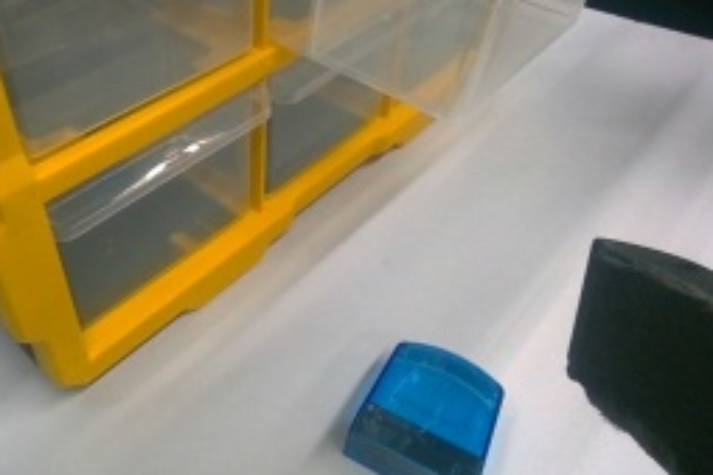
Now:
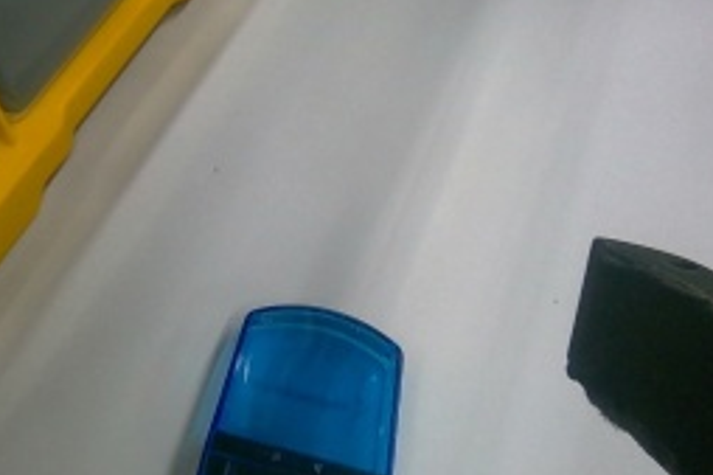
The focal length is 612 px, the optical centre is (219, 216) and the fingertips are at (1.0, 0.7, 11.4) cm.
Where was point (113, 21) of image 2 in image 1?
[333, 155]
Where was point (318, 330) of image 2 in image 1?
[445, 370]
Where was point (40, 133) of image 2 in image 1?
[277, 209]
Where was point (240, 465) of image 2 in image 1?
[381, 424]
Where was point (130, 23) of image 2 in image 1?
[344, 159]
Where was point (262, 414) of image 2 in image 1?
[399, 401]
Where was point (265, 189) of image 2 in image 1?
[419, 282]
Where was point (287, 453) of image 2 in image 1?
[414, 426]
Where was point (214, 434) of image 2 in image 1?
[363, 408]
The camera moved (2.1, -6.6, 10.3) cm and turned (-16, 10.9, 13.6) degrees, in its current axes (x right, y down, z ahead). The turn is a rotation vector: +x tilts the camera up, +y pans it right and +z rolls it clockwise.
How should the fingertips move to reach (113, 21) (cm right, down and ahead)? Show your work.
In image 1: (333, 155)
Lens distortion: small
Corrected for the turn = (333, 155) rotated by (16, -10.9, -13.6) degrees = (180, -37)
Shift in x = 180 - 113 = 67 px
Pixels from centre = 180 - 219 = -39 px
Depth = (focal length · move right - pixels from centre · move ahead) / shift = (612 · 2.1 - (-39) · 10.3) / 67 = (1285.2 - (-401.7)) / 67 = 1686.9 / 67 = 25.2 cm
Right of the camera = (x - centre x) · depth / focal length = (113 - 219) · 25.2 / 612 = -4.4 cm
Down from the camera = (y - centre y) · depth / focal length = (21 - 216) · 25.2 / 612 = -8.0 cm
From the fingertips = (right, down, depth) - fingertips = (-4.4, -8.0, 25.2) - (1.0, 0.7, 11.4) = (-5.4, -8.7, 13.8) cm
Would the fingertips close on that exact spot? no
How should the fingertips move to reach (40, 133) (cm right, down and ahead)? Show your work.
In image 1: (277, 209)
Lens distortion: small
Corrected for the turn = (277, 209) rotated by (16, -10.9, -13.6) degrees = (136, 34)
Shift in y = 34 - 133 = -99 px
Pixels from centre = 34 - 216 = -182 px
Depth = (focal length · move down - pixels from centre · move ahead) / shift = (612 · (-6.6) - (-182) · 10.3) / (-99) = (-4039.2 - (-1874.6)) / (-99) = -2164.6 / (-99) = 21.9 cm
Right of the camera = (x - centre x) · depth / focal length = (40 - 219) · 21.9 / 612 = -6.4 cm
Down from the camera = (y - centre y) · depth / focal length = (133 - 216) · 21.9 / 612 = -3.0 cm
From the fingertips = (right, down, depth) - fingertips = (-6.4, -3.0, 21.9) - (1.0, 0.7, 11.4) = (-7.4, -3.7, 10.5) cm
Would the fingertips close on that exact spot? no
